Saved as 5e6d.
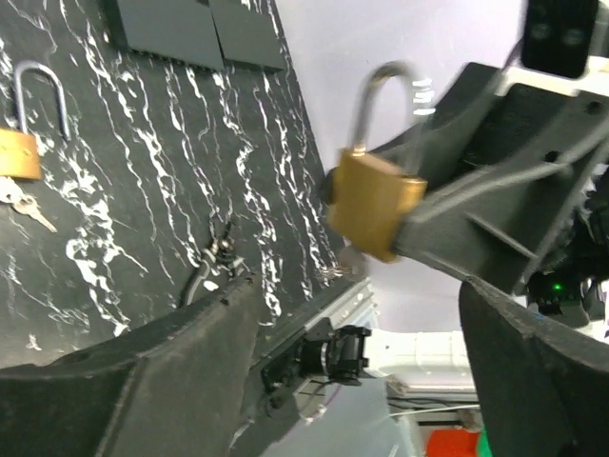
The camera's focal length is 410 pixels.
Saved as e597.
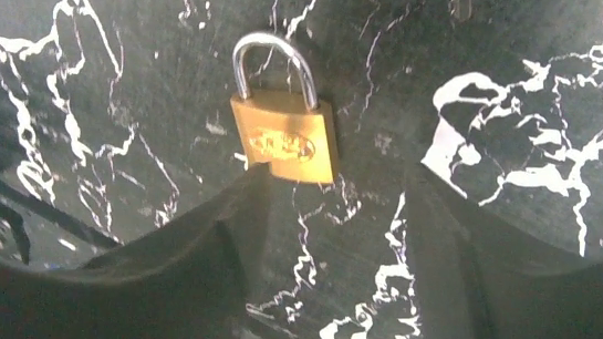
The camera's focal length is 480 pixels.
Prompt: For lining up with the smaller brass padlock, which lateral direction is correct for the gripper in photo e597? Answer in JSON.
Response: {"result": "left"}

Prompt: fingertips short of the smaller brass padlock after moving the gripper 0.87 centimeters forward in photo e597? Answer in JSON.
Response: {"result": true}

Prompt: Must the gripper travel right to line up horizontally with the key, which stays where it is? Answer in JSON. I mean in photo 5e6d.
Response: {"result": false}

